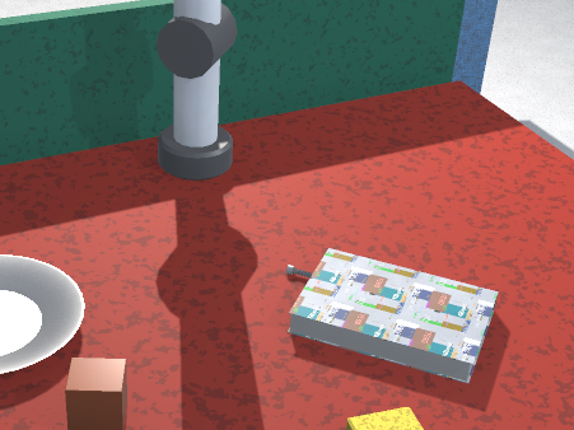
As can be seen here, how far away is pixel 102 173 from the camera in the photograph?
1208 millimetres

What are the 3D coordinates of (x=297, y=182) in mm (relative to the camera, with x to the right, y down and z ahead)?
(12, -37, 1221)

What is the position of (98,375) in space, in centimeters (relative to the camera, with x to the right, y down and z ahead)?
(-15.1, 12.9, 84.9)

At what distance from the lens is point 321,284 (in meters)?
1.016

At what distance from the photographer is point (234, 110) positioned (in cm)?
136.7

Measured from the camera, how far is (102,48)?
4.049 ft

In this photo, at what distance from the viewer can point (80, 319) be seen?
95.5cm

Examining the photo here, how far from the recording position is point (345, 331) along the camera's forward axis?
3.165 ft

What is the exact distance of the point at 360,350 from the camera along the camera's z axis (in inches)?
38.17

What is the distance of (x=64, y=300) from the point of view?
98.4 centimetres

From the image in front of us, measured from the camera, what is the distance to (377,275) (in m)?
1.035

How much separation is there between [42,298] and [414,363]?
1.150 ft

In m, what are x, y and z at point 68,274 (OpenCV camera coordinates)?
(-0.215, 0.058, 1.042)
